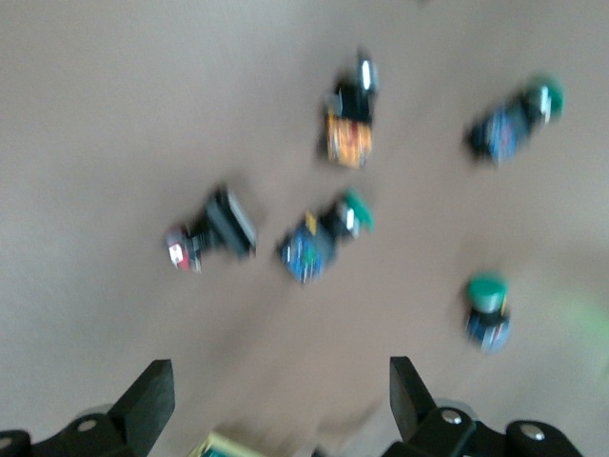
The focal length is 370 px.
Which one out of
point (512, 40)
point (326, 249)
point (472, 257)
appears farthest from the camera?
point (472, 257)

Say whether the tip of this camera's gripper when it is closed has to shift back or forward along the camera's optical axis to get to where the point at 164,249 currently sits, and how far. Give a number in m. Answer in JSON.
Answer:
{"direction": "forward", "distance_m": 0.124}

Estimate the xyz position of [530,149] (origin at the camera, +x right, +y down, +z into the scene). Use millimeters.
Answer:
(222, -80, 363)

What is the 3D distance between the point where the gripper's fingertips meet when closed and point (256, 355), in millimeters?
191

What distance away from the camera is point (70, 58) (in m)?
0.23

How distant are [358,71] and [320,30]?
4.2 cm

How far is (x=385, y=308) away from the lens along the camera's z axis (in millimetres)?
370

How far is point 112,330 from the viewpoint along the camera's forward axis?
29.6 cm

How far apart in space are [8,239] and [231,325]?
177 millimetres

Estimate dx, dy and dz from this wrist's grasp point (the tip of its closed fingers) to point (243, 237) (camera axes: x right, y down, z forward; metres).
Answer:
(-0.036, -0.054, 0.106)

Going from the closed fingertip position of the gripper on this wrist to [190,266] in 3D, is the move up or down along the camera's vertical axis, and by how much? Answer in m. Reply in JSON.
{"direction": "up", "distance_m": 0.032}

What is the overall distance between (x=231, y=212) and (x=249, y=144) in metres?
0.06

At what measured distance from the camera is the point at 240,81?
0.27 metres

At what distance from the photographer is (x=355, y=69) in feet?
0.94

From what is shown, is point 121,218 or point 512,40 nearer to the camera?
point 121,218

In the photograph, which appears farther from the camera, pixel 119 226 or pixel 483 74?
pixel 483 74

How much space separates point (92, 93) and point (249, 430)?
329 millimetres

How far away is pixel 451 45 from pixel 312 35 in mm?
122

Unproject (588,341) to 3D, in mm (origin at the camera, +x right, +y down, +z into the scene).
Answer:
(378, 149, 489)

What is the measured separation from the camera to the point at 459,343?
416 millimetres

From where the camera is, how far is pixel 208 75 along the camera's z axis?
260 millimetres

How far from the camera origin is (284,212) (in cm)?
30.8

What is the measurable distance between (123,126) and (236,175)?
0.09 meters

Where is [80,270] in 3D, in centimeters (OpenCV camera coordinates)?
(-17.0, 3.1, 27.5)

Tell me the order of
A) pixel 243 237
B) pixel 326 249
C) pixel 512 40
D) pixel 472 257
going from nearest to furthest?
1. pixel 243 237
2. pixel 326 249
3. pixel 512 40
4. pixel 472 257

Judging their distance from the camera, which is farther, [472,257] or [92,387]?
[472,257]

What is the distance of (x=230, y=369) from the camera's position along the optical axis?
33.9 cm
